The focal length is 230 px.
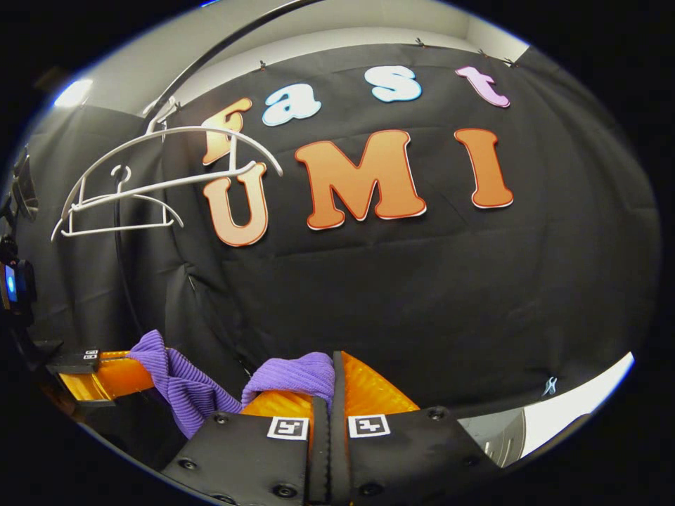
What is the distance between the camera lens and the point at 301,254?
0.746 m

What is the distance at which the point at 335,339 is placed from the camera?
76.8 centimetres

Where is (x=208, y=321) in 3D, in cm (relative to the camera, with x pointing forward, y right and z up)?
(86.0, -58.2, -35.2)

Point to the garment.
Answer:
(182, 379)

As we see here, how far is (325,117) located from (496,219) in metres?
0.713

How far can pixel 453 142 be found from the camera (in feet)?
2.002

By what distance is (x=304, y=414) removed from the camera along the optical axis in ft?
0.232

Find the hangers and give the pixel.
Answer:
(154, 183)

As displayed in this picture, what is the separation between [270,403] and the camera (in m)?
0.077

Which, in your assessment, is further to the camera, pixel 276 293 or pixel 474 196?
pixel 276 293

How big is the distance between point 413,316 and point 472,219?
16.24 inches

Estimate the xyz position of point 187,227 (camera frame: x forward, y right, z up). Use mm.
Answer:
(820, -650, 132)

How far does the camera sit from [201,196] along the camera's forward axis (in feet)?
2.664

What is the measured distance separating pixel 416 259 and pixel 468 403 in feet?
2.869

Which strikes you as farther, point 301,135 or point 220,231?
point 220,231

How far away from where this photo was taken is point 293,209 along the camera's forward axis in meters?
0.728

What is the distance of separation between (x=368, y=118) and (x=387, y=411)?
845mm

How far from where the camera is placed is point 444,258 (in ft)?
2.175
